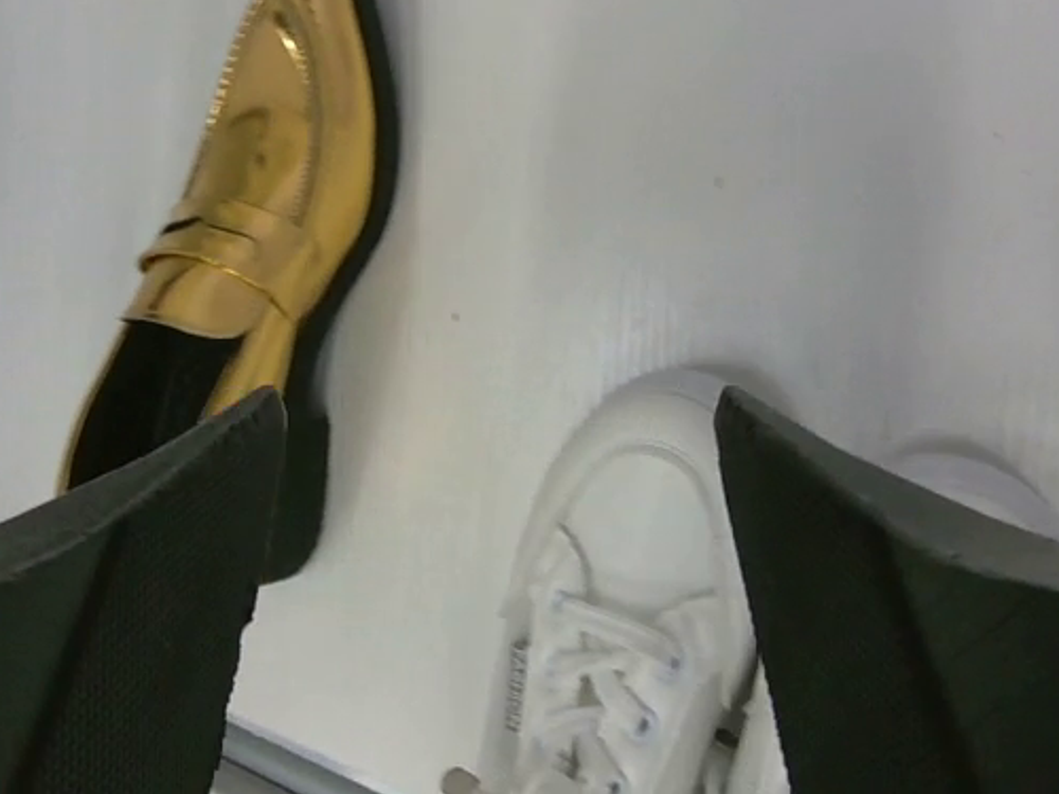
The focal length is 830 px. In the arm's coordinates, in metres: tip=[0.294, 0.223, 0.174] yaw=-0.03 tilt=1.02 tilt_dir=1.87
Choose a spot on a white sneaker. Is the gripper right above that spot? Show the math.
White sneaker: at (630, 638)
Spot straight below the gripper: (693, 378)
Error right in the picture ≈ -0.012 m
Error up in the picture ≈ -0.075 m
Picture right, in the arm's axes = (cos(yaw), sin(yaw)) = (cos(-0.03), sin(-0.03)) = (1.000, -0.030)
Picture up, in the arm's axes = (-sin(yaw), cos(yaw)) = (0.030, 1.000)
Move = error right × picture right + error up × picture up = -0.012 × (1.000, -0.030) + (-0.075) × (0.030, 1.000) = (-0.014, -0.075) m
Goal = tip + move = (0.294, 0.223) + (-0.014, -0.075) = (0.280, 0.148) m
Length of the move = √((-0.014)² + (-0.075)²) = 0.076 m
Lined up (within 0.02 m)? 0.076 ≥ 0.02, so no
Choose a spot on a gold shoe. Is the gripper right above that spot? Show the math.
Gold shoe: at (267, 240)
Spot straight below the gripper: (693, 378)
Error right in the picture ≈ -0.152 m
Error up in the picture ≈ 0.050 m
Picture right, in the arm's axes = (cos(yaw), sin(yaw)) = (cos(-0.03), sin(-0.03)) = (1.000, -0.030)
Picture up, in the arm's axes = (-sin(yaw), cos(yaw)) = (0.030, 1.000)
Move = error right × picture right + error up × picture up = -0.152 × (1.000, -0.030) + 0.050 × (0.030, 1.000) = (-0.150, 0.055) m
Goal = tip + move = (0.294, 0.223) + (-0.150, 0.055) = (0.144, 0.278) m
Length of the move = √((-0.150)² + 0.055²) = 0.160 m
Lined up (within 0.02 m)? 0.160 ≥ 0.02, so no
